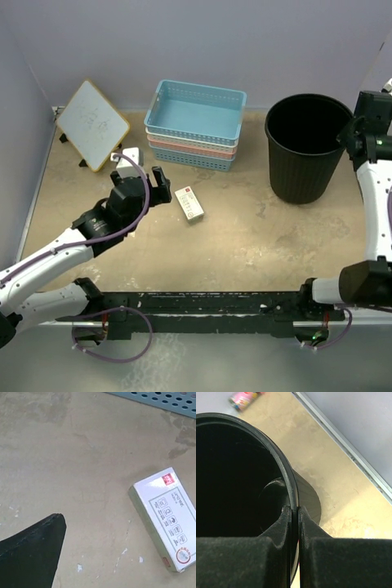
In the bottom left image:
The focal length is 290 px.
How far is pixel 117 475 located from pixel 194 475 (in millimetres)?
108

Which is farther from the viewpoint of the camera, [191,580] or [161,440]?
[161,440]

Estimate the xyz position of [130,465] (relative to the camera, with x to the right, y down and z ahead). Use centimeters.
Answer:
(4.3, -3.2, 38.0)

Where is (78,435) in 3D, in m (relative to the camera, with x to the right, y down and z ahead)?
(-0.025, -0.070, 0.383)

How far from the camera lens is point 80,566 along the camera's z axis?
0.340m

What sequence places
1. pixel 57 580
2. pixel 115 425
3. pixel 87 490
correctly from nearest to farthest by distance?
pixel 57 580 < pixel 87 490 < pixel 115 425

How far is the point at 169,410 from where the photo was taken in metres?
0.406

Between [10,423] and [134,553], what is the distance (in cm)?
21.9

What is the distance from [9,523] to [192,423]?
27.7 centimetres

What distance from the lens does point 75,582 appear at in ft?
1.101

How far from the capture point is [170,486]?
13.40 inches

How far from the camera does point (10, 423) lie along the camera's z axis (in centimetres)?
37.8

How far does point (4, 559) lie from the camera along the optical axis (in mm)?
95

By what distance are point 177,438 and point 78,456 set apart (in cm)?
13.9

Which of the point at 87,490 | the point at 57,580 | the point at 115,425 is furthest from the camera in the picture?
the point at 115,425

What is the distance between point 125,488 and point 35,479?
4.24 inches

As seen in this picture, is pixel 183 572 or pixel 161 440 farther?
pixel 161 440

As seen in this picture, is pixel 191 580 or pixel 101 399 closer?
pixel 191 580

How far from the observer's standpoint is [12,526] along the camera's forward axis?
1.132 feet

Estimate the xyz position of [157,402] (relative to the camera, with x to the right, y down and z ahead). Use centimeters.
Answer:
(8.2, -12.2, 39.3)

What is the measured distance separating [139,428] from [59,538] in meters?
0.283

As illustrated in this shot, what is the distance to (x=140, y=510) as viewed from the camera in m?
0.351

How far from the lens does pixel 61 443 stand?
378mm
